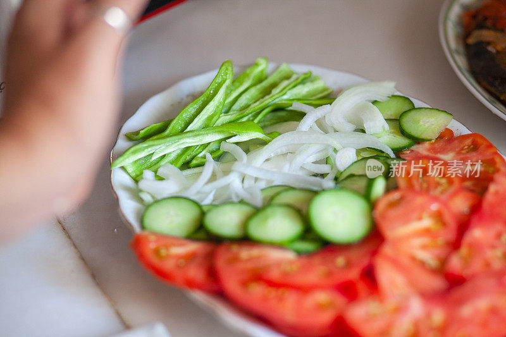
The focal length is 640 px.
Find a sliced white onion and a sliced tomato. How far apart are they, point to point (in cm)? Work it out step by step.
Sliced white onion: at (284, 177), depth ≈ 37.7 cm
Sliced tomato: at (276, 298), depth ≈ 29.4 cm
Offset in the image plane ≈ 5.4 cm
Depth offset = 37.7 − 29.4 = 8.3 cm
Straight-line distance = √(offset in the image plane² + depth offset²) = √(5.4² + 8.3²) = 9.9 cm
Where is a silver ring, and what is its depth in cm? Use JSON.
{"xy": [116, 18], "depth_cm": 27.6}
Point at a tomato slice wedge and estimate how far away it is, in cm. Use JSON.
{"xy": [325, 265], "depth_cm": 30.4}
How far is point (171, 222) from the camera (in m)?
0.34
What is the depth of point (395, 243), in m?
0.31
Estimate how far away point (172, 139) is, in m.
0.40
